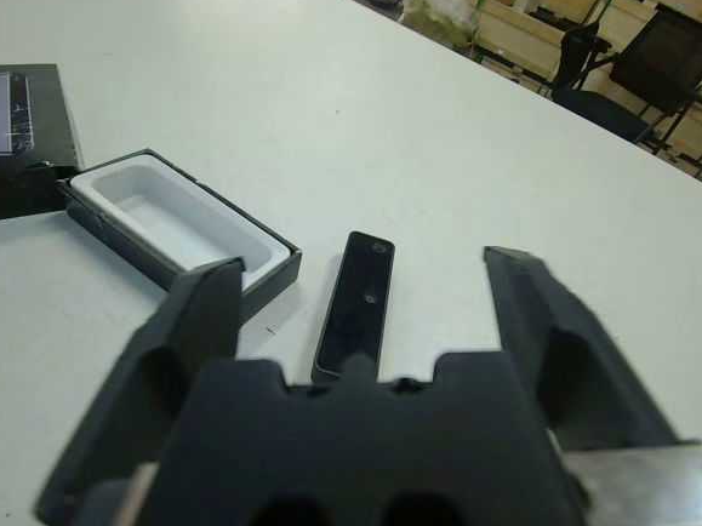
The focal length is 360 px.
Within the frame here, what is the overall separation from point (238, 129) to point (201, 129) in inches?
0.97

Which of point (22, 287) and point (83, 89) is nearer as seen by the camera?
point (22, 287)

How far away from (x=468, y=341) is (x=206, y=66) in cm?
32.2

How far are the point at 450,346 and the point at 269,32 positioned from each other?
1.403 feet

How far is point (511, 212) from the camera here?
287 mm

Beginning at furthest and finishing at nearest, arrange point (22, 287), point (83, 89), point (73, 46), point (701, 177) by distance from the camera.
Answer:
point (701, 177)
point (73, 46)
point (83, 89)
point (22, 287)

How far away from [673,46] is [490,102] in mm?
2040

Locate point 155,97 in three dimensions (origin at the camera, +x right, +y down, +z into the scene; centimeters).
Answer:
(-14.3, -12.1, 27.4)

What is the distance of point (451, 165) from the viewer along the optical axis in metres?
0.318

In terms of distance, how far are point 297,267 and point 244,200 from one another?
68 mm

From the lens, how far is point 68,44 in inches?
11.76

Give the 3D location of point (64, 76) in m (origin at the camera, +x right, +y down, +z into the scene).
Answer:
(-0.204, -0.133, 0.266)

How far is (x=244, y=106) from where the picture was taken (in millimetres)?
298

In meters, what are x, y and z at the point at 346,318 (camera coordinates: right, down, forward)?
(-0.002, 0.025, 0.161)

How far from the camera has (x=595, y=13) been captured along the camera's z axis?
2046mm

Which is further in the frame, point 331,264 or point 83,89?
point 83,89

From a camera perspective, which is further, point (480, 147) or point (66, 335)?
point (480, 147)

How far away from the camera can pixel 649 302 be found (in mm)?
249

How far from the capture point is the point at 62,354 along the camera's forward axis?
0.137 metres

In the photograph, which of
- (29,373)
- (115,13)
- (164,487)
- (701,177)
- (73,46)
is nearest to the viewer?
(164,487)

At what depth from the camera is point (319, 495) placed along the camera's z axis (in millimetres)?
43

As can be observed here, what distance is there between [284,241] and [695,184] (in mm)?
583

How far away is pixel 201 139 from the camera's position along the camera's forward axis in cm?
25.2
